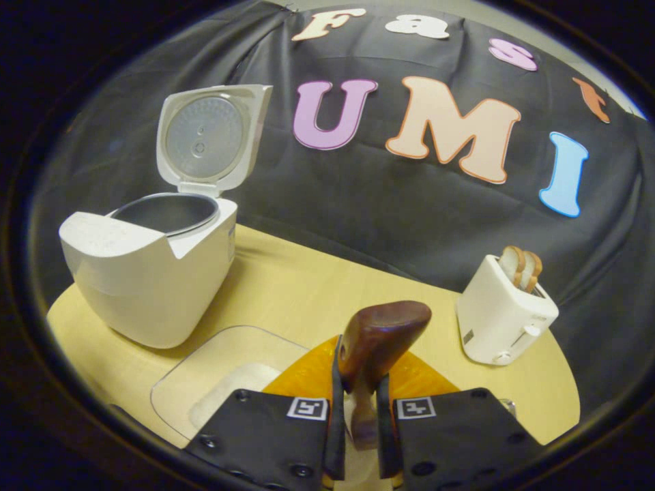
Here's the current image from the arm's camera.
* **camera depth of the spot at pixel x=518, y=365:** 248 millimetres
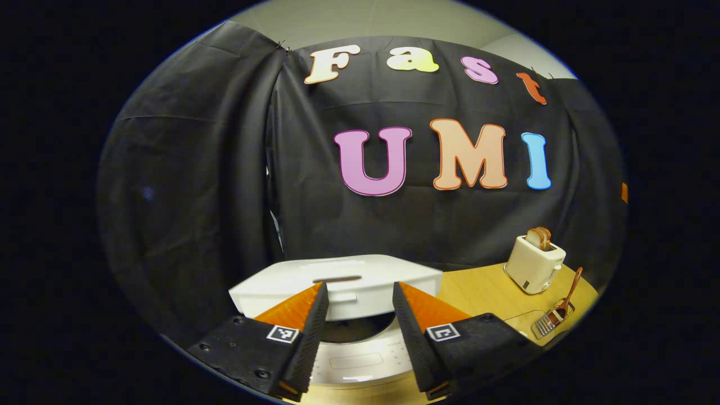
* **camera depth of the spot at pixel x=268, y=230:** 689 millimetres
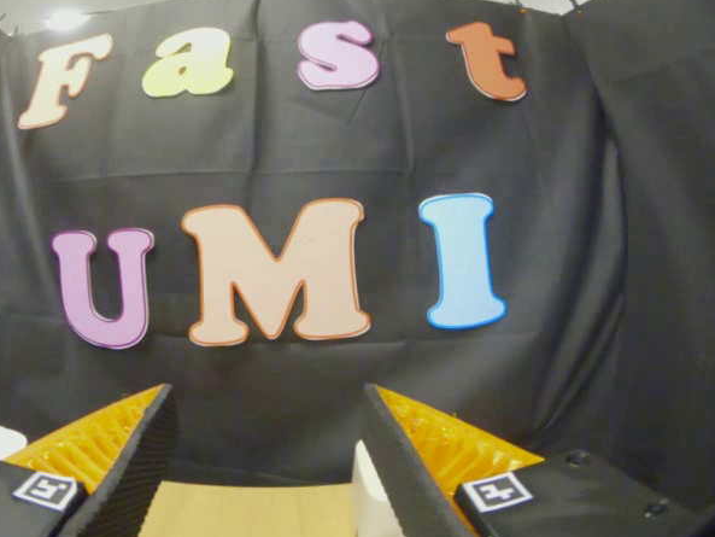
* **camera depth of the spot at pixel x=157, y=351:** 749 millimetres
